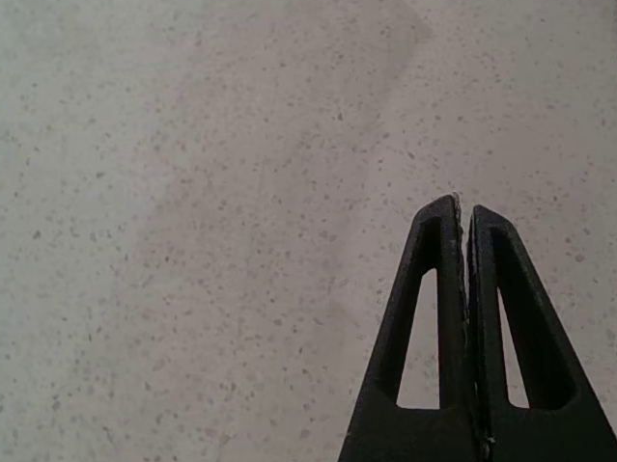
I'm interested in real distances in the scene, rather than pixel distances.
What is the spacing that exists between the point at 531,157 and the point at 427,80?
3.15 inches

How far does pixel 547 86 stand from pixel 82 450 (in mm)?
304

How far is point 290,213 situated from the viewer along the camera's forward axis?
1.086 feet

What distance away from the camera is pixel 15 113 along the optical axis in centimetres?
39.9

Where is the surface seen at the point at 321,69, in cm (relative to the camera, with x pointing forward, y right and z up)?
(38.2, 0.9, 9.7)

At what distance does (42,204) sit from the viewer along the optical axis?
1.174 ft

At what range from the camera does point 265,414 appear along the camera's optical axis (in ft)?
0.916

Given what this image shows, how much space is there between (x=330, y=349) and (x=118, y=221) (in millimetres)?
136

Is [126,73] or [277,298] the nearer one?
[277,298]

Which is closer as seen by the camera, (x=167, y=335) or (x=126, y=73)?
(x=167, y=335)

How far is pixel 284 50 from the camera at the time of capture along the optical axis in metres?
0.394

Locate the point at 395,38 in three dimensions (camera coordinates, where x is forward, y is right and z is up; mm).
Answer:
(388, 55, 120)

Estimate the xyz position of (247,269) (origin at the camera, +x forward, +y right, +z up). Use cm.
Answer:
(31.8, -2.9, -1.9)

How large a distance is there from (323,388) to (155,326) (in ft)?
0.286

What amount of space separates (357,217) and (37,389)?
0.557 feet

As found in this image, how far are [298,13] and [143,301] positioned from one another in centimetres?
21.1

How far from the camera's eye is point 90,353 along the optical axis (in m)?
0.308

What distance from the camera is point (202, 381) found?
0.291 metres

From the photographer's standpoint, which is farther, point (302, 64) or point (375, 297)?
point (302, 64)

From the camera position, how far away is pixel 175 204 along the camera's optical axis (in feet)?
1.131

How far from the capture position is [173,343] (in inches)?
11.94
